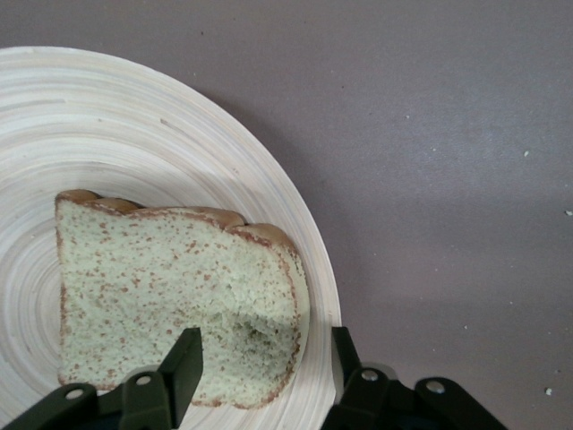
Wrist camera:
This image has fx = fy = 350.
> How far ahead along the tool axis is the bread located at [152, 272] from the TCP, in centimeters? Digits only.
2.4
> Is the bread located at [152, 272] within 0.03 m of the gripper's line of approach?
no
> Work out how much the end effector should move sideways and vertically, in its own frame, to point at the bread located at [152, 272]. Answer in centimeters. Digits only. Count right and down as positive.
(-6.2, -2.7)
